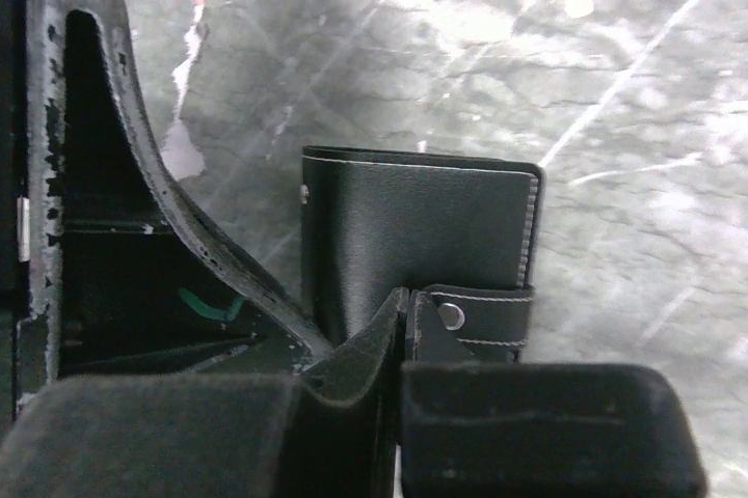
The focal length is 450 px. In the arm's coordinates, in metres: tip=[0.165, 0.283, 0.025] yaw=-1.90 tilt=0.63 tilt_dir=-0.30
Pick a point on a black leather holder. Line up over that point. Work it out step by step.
Black leather holder: at (420, 220)
Where the gripper would land: (416, 282)
Gap right in the picture ≈ 0.003 m
Gap up in the picture ≈ 0.028 m
Picture right, in the arm's axes = (cos(yaw), sin(yaw)) = (cos(-1.90), sin(-1.90)) = (-0.323, -0.946)
Picture up, in the arm's axes = (-sin(yaw), cos(yaw)) = (0.946, -0.323)
Move = gap right * picture right + gap up * picture up = 0.003 * (-0.323, -0.946) + 0.028 * (0.946, -0.323) = (0.026, -0.012) m
Goal = tip + move = (0.165, 0.283) + (0.026, -0.012) = (0.191, 0.271) m
Length of the move = sqrt(0.026^2 + (-0.012)^2) = 0.029 m
Lined up before the move (within 0.02 m)? 0.029 >= 0.02, so no
